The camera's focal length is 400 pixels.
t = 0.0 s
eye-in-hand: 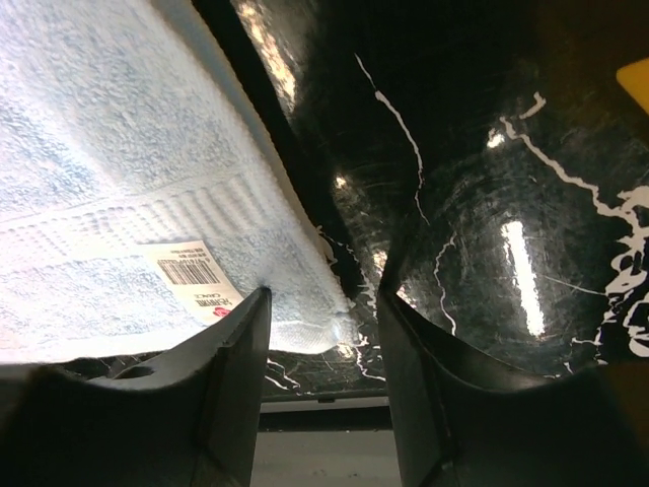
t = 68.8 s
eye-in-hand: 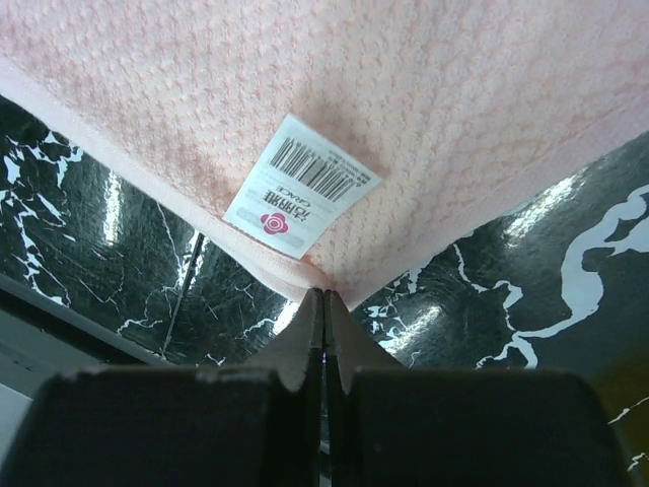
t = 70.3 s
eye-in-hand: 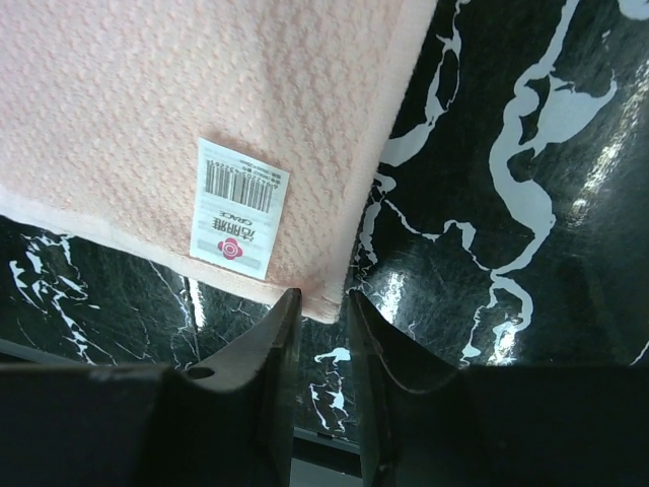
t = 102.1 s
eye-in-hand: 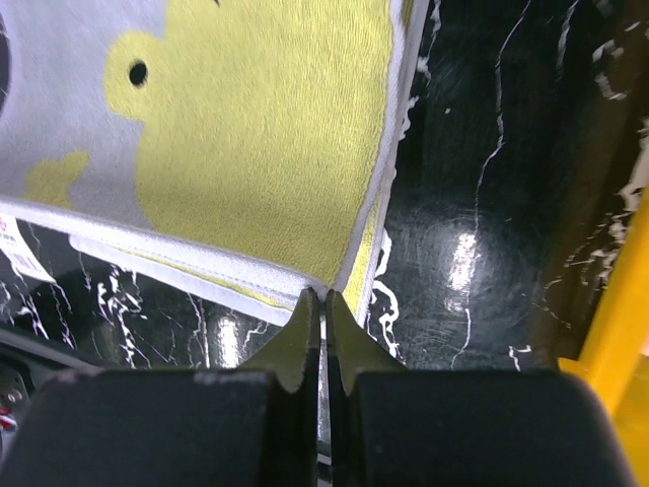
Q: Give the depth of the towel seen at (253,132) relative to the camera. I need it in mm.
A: Around 203 mm
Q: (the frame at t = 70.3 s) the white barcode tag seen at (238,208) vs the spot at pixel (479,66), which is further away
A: The white barcode tag seen at (238,208)
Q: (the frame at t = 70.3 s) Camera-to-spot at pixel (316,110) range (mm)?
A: Around 112 mm
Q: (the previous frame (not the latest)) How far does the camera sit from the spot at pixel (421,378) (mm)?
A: Around 70 mm
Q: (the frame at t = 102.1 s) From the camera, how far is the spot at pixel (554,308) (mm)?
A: Around 199 mm
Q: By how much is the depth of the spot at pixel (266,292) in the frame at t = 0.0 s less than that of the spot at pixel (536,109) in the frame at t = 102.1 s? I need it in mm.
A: 27 mm
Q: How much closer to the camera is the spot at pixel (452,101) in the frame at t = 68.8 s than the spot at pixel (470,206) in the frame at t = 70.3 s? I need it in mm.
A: 26 mm
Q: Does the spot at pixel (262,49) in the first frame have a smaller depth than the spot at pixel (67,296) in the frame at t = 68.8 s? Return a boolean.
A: True
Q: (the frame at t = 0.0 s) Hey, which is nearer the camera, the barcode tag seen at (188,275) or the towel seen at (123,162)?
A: The towel
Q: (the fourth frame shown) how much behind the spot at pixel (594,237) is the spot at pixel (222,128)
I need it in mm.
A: Around 28 mm
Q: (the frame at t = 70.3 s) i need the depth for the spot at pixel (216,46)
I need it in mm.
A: Around 108 mm
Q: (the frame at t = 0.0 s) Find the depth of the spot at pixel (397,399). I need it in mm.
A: Around 115 mm
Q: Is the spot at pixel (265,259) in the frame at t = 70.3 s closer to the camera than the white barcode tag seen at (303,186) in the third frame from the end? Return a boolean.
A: False
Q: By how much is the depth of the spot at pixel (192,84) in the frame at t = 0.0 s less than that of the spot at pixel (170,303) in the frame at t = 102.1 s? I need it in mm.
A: 203 mm
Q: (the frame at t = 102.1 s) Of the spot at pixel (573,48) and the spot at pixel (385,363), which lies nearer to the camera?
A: The spot at pixel (385,363)
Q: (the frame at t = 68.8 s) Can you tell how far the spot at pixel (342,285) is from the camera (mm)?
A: Around 143 mm
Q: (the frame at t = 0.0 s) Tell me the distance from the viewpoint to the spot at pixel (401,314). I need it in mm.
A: Around 117 mm
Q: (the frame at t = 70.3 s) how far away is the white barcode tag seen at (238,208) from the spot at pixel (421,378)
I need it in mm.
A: Around 89 mm
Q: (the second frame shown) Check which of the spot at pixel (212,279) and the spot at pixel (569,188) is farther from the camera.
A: The spot at pixel (212,279)
